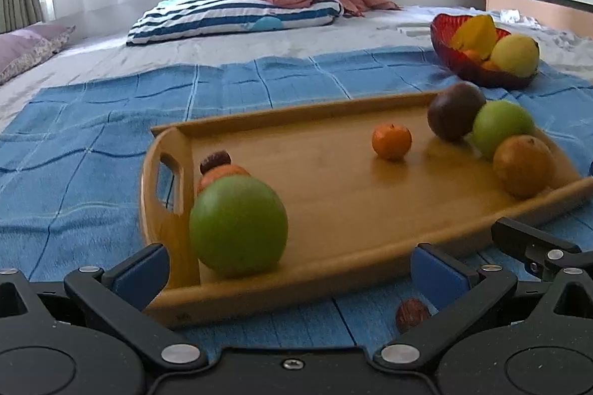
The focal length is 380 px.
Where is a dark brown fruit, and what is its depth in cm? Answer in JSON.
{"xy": [456, 111], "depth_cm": 34.1}
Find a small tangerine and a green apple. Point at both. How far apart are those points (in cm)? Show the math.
Small tangerine: at (391, 141), depth: about 32.8 cm
Green apple: at (238, 225), depth: about 19.3 cm
Difference in the image plane: about 12.7 cm
Depth difference = 32.8 - 19.3 = 13.5 cm
Distance = sqrt(difference in the image plane^2 + depth difference^2) = sqrt(12.7^2 + 13.5^2) = 18.5 cm
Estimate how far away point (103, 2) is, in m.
1.469
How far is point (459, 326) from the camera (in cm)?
6.6
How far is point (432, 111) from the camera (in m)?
0.358
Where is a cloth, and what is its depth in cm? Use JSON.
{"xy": [59, 160], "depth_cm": 37.0}
